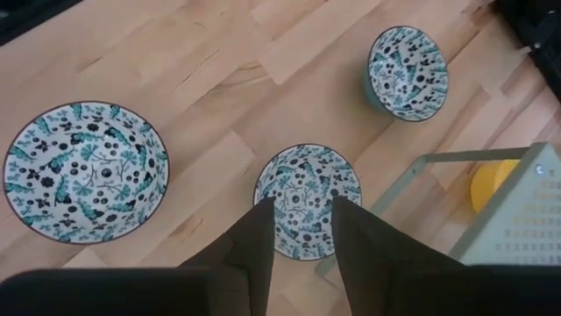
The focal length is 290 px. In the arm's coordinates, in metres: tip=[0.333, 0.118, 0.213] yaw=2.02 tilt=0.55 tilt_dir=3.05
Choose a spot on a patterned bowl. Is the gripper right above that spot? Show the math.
Patterned bowl: pixel (86, 163)
Going straight down, the gripper lands at: (229, 195)
Offset right in the picture ≈ -0.139 m
Offset up in the picture ≈ 0.032 m
Picture right, in the arm's axes = (cos(yaw), sin(yaw)) = (cos(2.02), sin(2.02)) = (-0.434, 0.901)
Picture up, in the arm's axes = (-sin(yaw), cos(yaw)) = (-0.901, -0.434)
Move = offset right · picture right + offset up · picture up = -0.139 · (-0.434, 0.901) + 0.032 · (-0.901, -0.434) = (0.031, -0.139) m
Goal = tip + move = (0.333, 0.118) + (0.031, -0.139) = (0.364, -0.021) m
Distance to move = √(0.031² + (-0.139)²) = 0.142 m
Lined up (within 0.02 m)? 0.142 ≥ 0.02, so no
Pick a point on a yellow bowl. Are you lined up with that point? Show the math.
Yellow bowl: pixel (489, 176)
Going straight down, the gripper lands at: (229, 195)
Offset right in the picture ≈ 0.366 m
Offset up in the picture ≈ 0.025 m
Picture right, in the arm's axes = (cos(yaw), sin(yaw)) = (cos(2.02), sin(2.02)) = (-0.434, 0.901)
Picture up, in the arm's axes = (-sin(yaw), cos(yaw)) = (-0.901, -0.434)
Move = offset right · picture right + offset up · picture up = 0.366 · (-0.434, 0.901) + 0.025 · (-0.901, -0.434) = (-0.181, 0.319) m
Goal = tip + move = (0.333, 0.118) + (-0.181, 0.319) = (0.152, 0.437) m
Distance to move = √((-0.181)² + 0.319²) = 0.367 m
Lined up (within 0.02 m)? 0.367 ≥ 0.02, so no
